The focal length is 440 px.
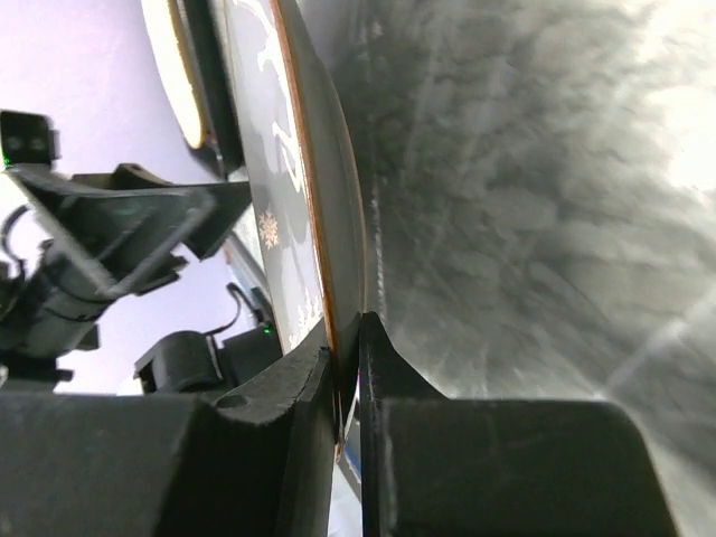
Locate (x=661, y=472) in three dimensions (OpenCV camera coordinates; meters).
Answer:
(0.077, 0.054, 0.114)

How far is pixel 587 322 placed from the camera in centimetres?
12.0

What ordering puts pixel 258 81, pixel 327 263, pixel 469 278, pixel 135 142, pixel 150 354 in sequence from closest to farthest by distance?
pixel 327 263 → pixel 469 278 → pixel 258 81 → pixel 150 354 → pixel 135 142

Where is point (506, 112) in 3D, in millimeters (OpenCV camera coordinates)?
(39, -43, 123)

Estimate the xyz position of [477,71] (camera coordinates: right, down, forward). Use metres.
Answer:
(0.032, -0.057, 0.128)

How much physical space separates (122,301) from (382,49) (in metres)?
0.681

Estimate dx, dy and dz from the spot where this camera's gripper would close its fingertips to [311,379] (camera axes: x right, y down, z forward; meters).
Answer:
(-0.006, 0.004, -0.062)

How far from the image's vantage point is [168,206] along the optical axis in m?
0.263

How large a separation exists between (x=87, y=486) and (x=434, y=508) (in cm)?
2.4

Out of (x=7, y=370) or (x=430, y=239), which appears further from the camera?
(x=7, y=370)

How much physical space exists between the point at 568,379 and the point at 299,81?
0.114 m

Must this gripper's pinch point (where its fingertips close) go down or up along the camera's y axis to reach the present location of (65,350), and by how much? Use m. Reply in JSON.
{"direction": "down", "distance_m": 0.047}

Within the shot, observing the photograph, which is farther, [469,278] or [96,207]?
[96,207]

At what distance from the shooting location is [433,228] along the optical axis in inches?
6.84

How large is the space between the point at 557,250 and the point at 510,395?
0.066 metres

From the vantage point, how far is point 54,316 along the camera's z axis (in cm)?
31.5

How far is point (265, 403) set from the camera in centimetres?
7.4

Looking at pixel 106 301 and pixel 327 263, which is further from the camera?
pixel 106 301

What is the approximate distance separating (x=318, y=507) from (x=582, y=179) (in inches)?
3.77

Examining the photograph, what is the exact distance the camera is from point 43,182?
0.258 meters

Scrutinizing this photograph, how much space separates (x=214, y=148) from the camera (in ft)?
1.431

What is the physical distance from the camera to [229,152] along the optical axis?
0.413m

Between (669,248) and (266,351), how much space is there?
439mm

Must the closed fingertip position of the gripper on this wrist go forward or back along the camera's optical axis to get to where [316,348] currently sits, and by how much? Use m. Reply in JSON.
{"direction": "back", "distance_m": 0.043}

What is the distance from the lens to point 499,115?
12.5 centimetres

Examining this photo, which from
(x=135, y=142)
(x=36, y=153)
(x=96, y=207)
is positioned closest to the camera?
(x=96, y=207)

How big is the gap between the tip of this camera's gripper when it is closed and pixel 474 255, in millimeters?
49
